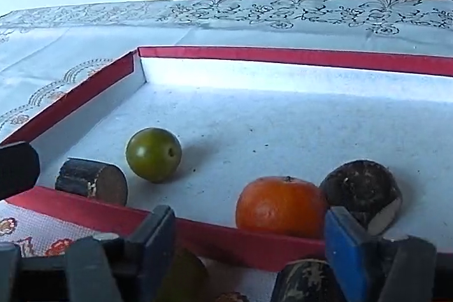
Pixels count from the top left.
Which side of the green fruit located at column 152, row 152, left or right in the image, would need padding to protect it from a sideways knock against the orange located at column 290, row 207?
A: left B: right
B
Working rightmost-first in the camera view, which should be grasped before the other, the green fruit located at column 152, row 152 or the orange located at column 290, row 207?
A: the orange B: the green fruit
A
